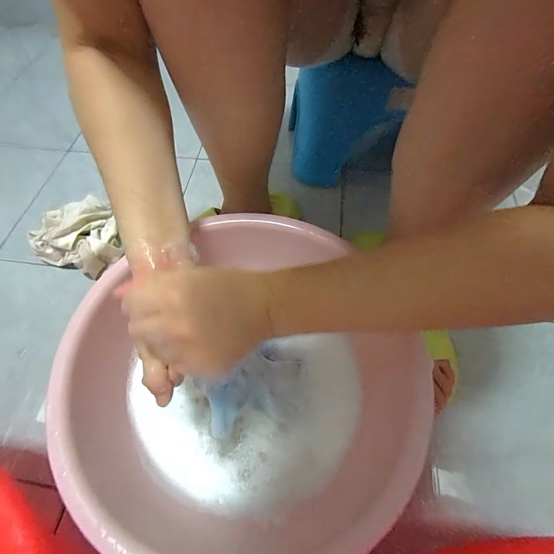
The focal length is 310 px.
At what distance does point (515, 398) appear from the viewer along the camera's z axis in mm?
399

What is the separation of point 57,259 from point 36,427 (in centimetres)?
27.1

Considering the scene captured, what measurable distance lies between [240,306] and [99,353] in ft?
0.660

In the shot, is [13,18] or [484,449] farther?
[13,18]

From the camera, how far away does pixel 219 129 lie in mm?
307

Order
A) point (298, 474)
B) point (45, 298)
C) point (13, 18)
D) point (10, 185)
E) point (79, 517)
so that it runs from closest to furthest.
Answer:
point (79, 517)
point (298, 474)
point (45, 298)
point (10, 185)
point (13, 18)

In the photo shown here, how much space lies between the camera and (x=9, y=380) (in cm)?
39.6

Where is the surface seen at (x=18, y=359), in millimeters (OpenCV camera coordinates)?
(-381, 120, 415)

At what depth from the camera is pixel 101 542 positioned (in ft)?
0.680

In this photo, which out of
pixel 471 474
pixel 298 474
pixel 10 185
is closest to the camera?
pixel 298 474

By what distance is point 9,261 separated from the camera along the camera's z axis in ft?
1.654

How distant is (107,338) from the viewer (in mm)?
325

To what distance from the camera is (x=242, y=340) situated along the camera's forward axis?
22.0 cm

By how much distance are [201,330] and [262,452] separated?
0.210m

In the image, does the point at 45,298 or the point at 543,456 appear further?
the point at 45,298

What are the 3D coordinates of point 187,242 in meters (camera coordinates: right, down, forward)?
(-0.084, -0.031, 0.276)

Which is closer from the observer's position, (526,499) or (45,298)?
(526,499)

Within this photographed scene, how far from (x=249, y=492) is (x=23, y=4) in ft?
5.157

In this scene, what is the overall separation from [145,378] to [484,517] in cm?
37.1

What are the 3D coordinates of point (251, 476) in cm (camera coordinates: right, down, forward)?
(-3.1, 21.4, 32.2)

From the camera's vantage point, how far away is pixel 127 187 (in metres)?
0.255

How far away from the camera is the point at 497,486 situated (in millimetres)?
347

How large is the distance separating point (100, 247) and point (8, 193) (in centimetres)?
29.8
